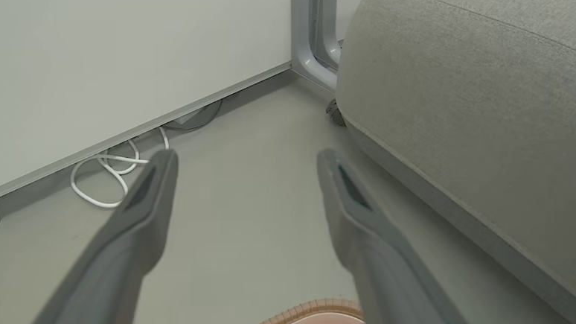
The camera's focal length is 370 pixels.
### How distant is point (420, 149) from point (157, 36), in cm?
44.9 centimetres

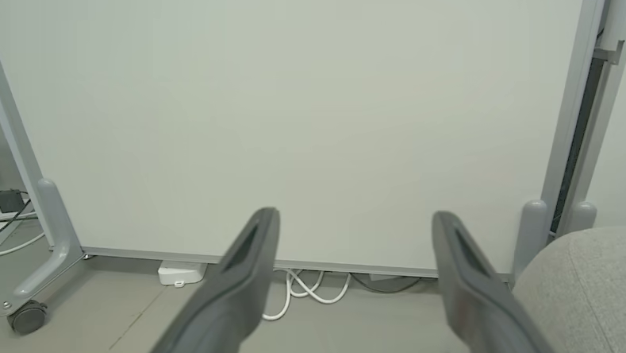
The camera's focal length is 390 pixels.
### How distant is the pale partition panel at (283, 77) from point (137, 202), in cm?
41.3 centimetres

